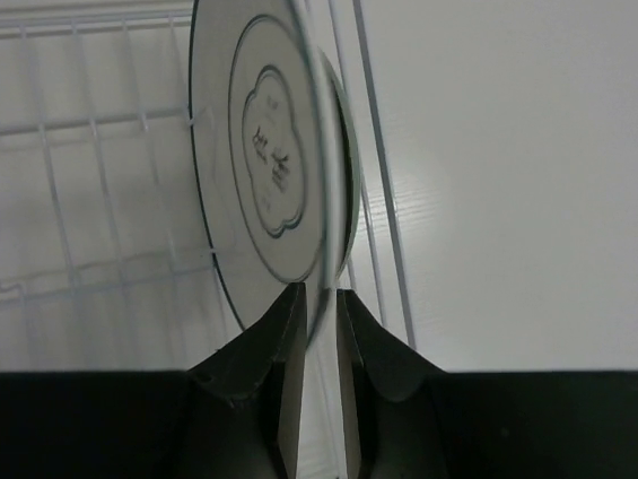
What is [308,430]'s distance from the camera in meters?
0.35

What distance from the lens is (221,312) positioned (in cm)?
33.0

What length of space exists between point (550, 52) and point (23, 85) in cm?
41.9

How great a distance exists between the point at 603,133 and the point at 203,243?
36.8 cm

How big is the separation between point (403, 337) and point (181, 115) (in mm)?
242

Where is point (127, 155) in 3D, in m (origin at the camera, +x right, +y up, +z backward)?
(-0.135, 0.059, -0.313)

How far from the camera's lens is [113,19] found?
0.31 metres

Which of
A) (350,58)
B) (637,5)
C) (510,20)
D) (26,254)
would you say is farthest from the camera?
(637,5)

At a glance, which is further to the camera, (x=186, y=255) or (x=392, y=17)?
(x=392, y=17)

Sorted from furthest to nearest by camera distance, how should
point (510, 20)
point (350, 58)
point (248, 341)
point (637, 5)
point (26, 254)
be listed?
point (637, 5), point (510, 20), point (350, 58), point (26, 254), point (248, 341)

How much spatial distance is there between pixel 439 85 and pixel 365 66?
65 millimetres

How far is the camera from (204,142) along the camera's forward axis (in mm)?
304

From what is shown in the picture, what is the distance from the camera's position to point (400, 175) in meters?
0.36

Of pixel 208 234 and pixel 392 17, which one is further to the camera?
pixel 392 17

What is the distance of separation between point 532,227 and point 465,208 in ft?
0.22

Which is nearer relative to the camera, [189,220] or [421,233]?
[189,220]

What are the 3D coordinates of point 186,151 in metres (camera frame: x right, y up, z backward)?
(-0.096, 0.063, -0.321)

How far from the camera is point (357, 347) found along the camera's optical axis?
92 millimetres

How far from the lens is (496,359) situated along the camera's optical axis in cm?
38.1

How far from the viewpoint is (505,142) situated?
0.38 meters

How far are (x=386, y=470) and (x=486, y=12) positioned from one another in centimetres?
40.8

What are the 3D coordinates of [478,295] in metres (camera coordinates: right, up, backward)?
(0.135, -0.047, -0.376)

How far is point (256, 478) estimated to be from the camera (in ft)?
0.21
